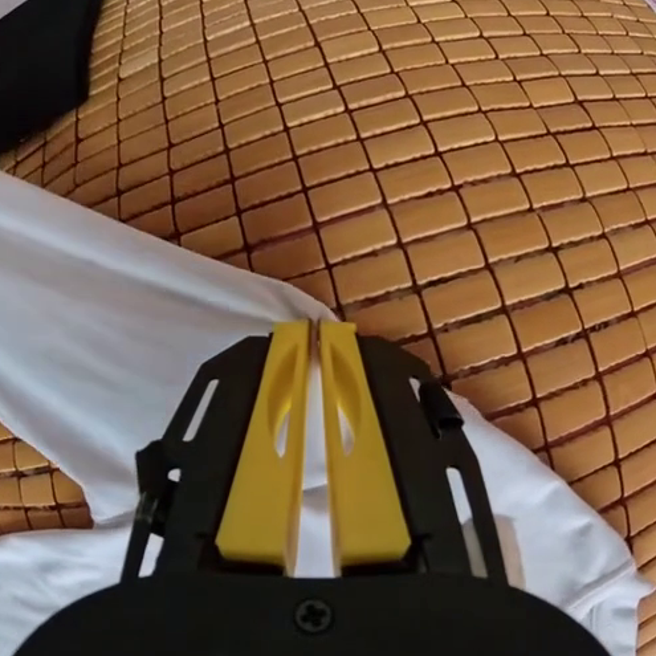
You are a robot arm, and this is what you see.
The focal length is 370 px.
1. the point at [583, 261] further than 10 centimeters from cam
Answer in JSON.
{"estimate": true}
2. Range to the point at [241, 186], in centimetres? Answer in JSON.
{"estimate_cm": 21}
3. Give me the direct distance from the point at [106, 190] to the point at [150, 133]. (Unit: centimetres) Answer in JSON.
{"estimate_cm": 5}
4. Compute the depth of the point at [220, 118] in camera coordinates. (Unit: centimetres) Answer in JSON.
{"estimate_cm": 22}
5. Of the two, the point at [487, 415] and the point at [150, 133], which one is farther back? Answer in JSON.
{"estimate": "point at [150, 133]"}
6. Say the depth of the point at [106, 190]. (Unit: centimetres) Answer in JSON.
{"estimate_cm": 22}
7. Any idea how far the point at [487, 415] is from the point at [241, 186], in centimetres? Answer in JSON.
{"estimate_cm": 19}
